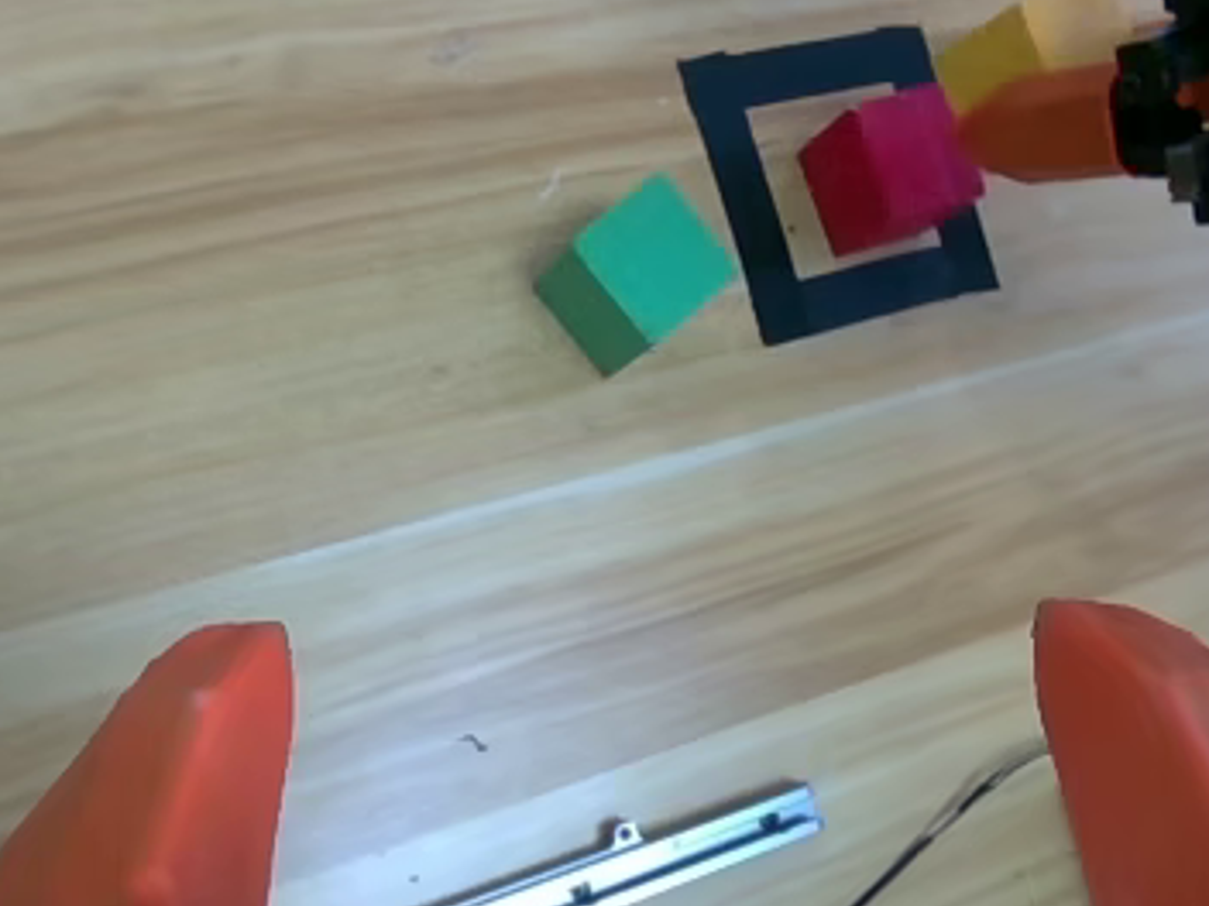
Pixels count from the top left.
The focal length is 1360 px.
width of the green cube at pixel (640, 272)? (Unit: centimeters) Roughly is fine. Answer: 5cm.
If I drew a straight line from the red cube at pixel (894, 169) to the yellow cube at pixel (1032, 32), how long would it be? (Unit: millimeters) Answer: 66mm.
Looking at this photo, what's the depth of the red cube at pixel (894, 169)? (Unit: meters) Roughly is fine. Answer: 0.43m.
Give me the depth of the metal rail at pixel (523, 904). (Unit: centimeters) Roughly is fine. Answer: 40cm.
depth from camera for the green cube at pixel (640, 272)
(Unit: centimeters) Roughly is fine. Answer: 40cm.
